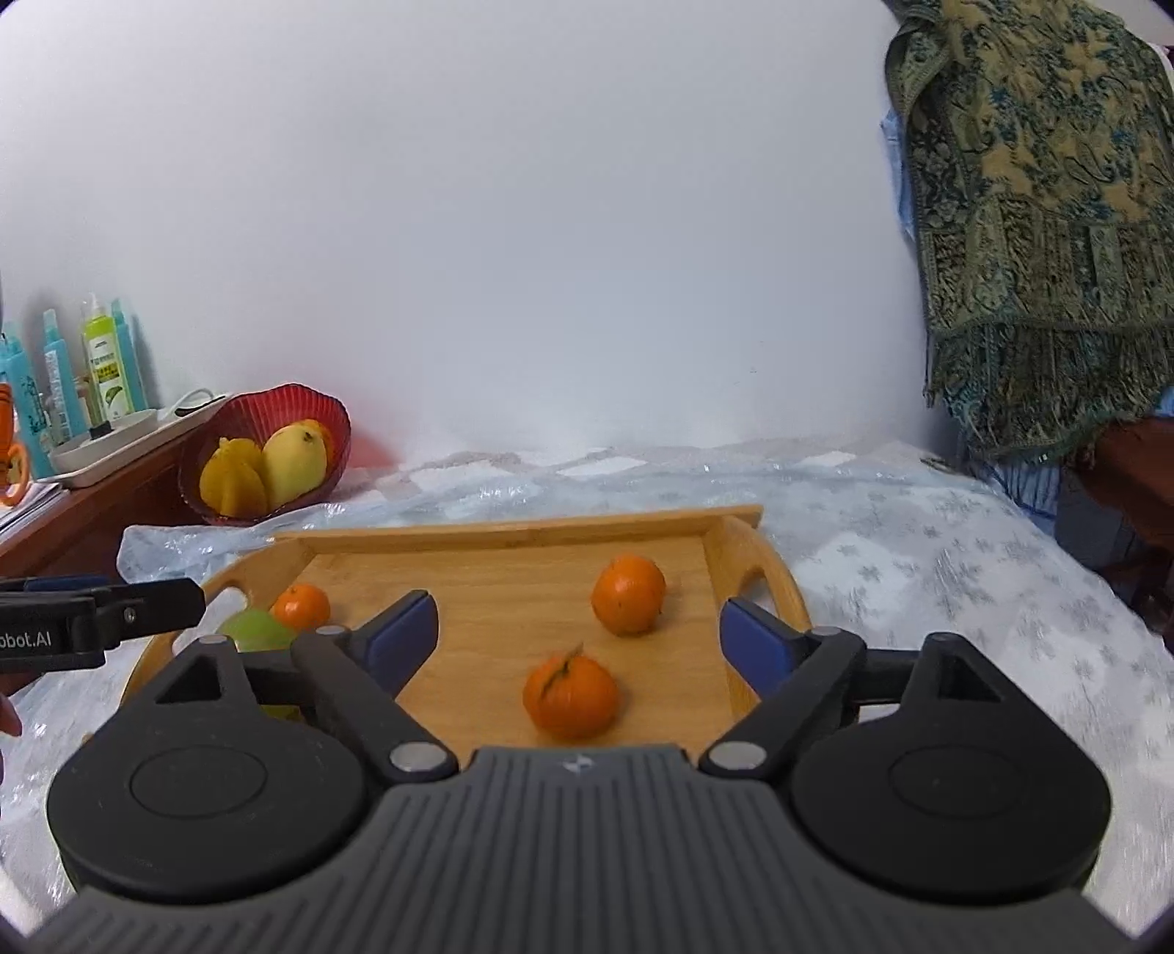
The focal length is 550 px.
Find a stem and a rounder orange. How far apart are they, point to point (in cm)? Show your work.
Stem: at (561, 671), depth ≈ 21.6 cm
Rounder orange: at (629, 593), depth ≈ 26.7 cm
Offset across the image ≈ 3.9 cm
Depth offset = 26.7 - 21.6 = 5.1 cm
Distance = √(offset across the image² + depth offset²) = √(3.9² + 5.1²) = 6.4 cm
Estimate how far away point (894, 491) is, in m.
0.420
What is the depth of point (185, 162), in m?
0.554
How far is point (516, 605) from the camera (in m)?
0.317
